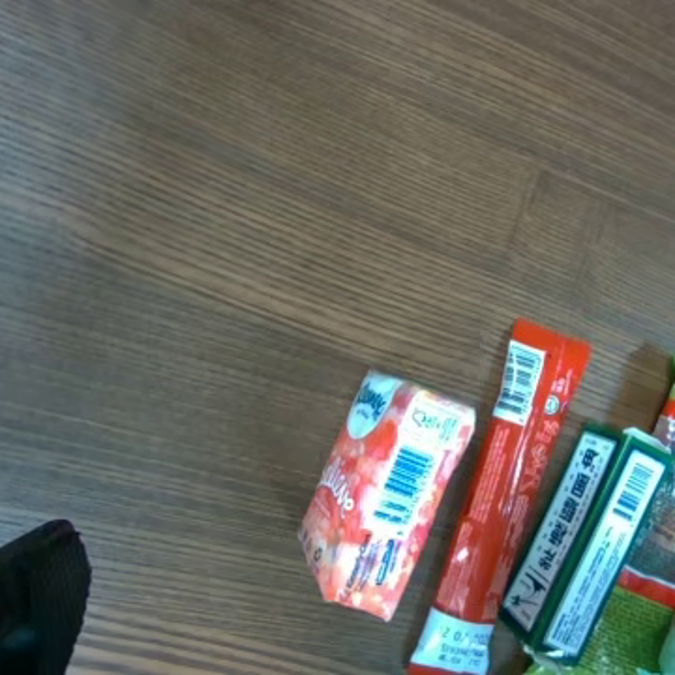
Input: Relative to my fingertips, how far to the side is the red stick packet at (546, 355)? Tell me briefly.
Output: 2.6in right, approximately.
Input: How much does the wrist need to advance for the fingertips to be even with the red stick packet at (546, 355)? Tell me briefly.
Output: I'd say 6.1in.
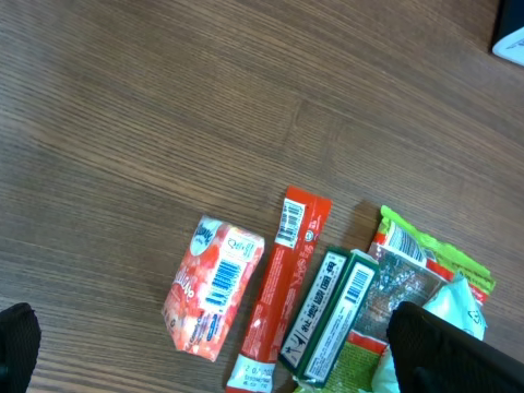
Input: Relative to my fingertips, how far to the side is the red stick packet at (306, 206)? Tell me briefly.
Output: 2.6in right, approximately.
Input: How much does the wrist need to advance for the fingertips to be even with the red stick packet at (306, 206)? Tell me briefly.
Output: I'd say 6.1in.
